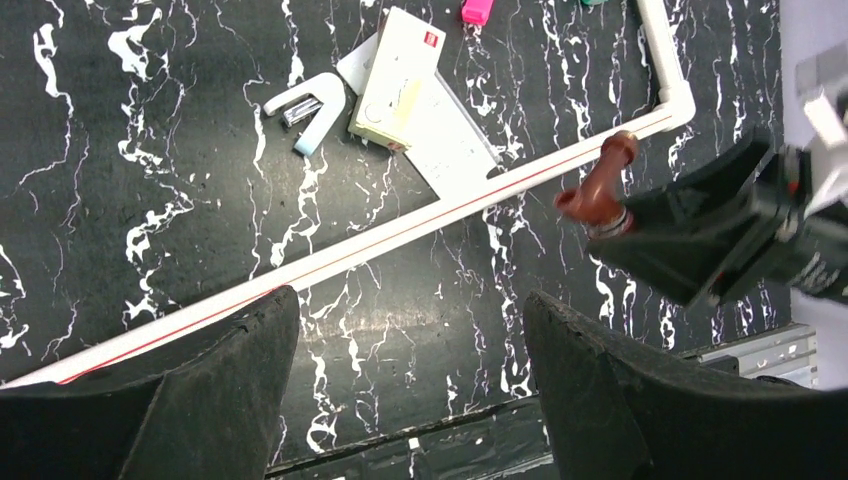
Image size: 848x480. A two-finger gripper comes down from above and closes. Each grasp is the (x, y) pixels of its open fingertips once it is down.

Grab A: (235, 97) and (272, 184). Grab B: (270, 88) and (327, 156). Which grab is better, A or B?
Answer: B

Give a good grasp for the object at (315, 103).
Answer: [[269, 86], [340, 133]]

